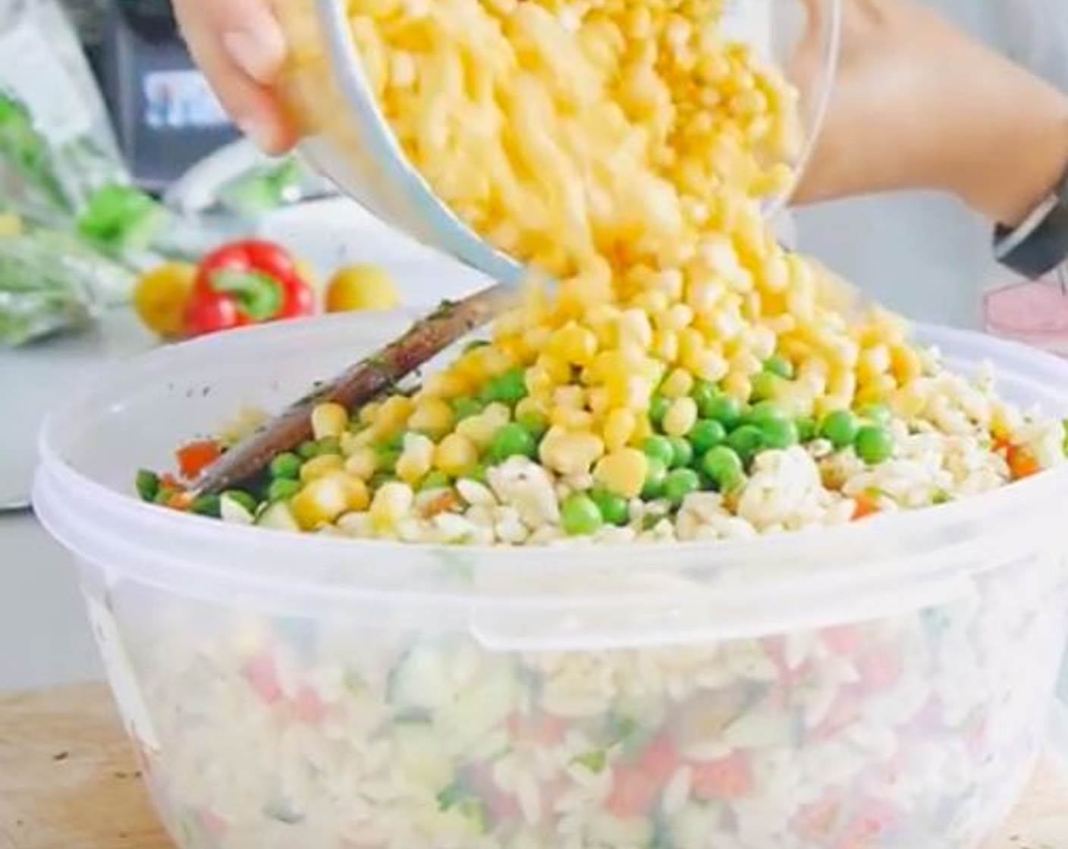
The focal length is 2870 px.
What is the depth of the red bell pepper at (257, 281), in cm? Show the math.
Edge pixels: (184, 315), (313, 292)
True span across the view ≈ 7.2 cm
Apparent span = √((313 − 184)² + (315 − 292)²) = 131 px
Distance = focal length × true span ÷ apparent span = 2870 × 7.2 ÷ 131 = 157.7 cm
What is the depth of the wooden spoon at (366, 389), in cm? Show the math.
Edge pixels: (190, 494), (506, 286)
True span across the view ≈ 10.4 cm
Apparent span = √((506 − 190)² + (494 − 286)²) = 378 px
Distance = focal length × true span ÷ apparent span = 2870 × 10.4 ÷ 378 = 79.0 cm
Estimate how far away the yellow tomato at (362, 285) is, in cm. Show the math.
Edge pixels: (324, 295), (398, 291)
True span across the view ≈ 4.1 cm
Apparent span = √((398 − 324)² + (295 − 291)²) = 74 px
Distance = focal length × true span ÷ apparent span = 2870 × 4.1 ÷ 74 = 159.0 cm
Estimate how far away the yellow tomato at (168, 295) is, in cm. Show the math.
Edge pixels: (165, 262), (165, 339)
True span across the view ≈ 4.2 cm
Apparent span = 339 − 262 = 77 px
Distance = focal length × true span ÷ apparent span = 2870 × 4.2 ÷ 77 = 156.5 cm
